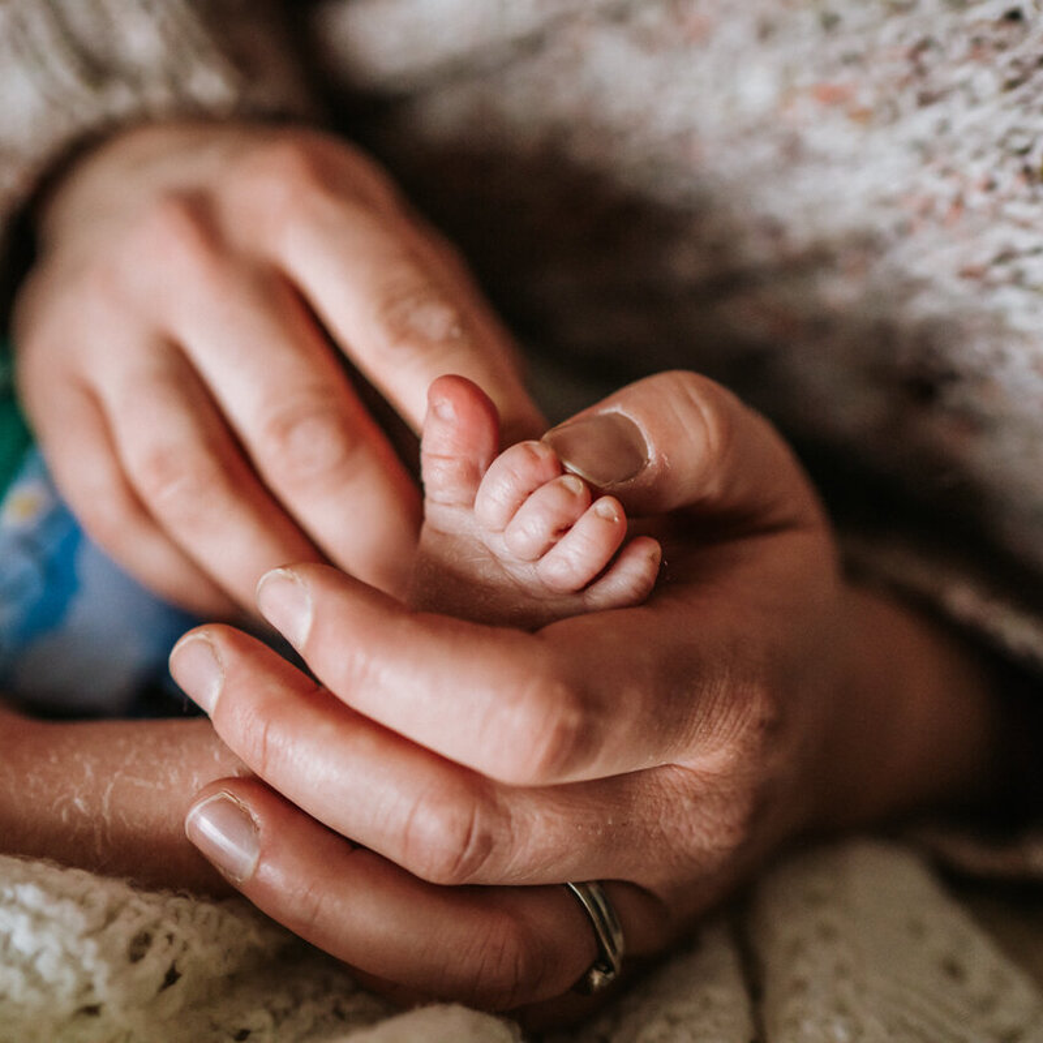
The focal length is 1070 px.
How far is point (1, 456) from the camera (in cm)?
25.6
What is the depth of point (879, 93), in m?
0.22
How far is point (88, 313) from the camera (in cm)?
23.2
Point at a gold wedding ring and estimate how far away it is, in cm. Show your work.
Pixel: (602, 938)
Edge pixels: (595, 880), (602, 987)
Apparent size = √((602 - 595)² + (987 - 880)²) = 107 px
Actual size ≈ 1.8 cm
Distance = focal length · actual size / apparent size = 1070 · 1.8 / 107 = 18.0 cm
